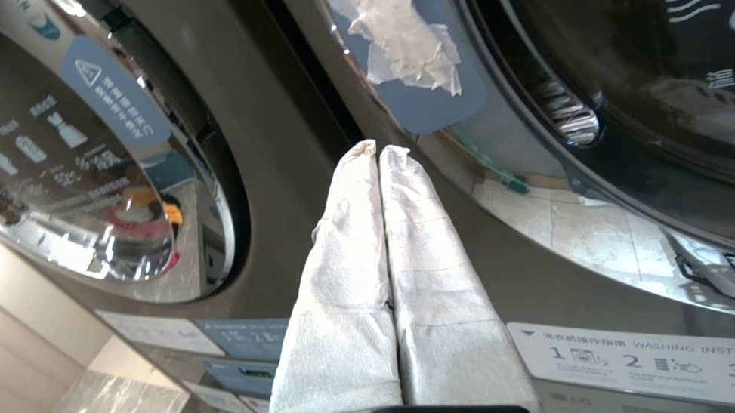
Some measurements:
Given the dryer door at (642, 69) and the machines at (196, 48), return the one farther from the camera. the machines
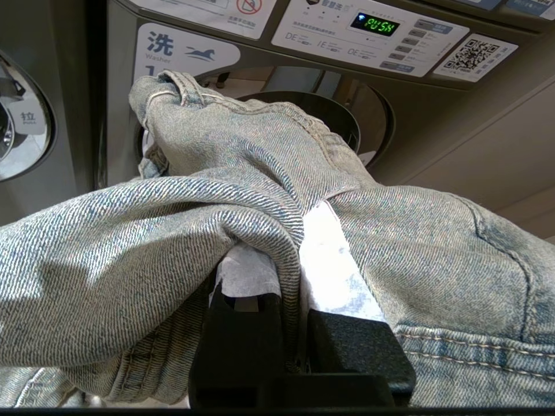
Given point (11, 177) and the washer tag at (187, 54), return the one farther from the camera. point (11, 177)
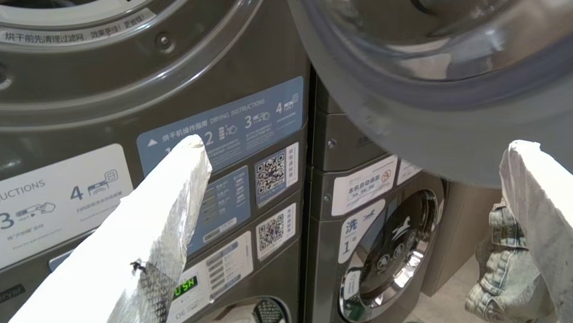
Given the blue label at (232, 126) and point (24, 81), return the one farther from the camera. the blue label at (232, 126)
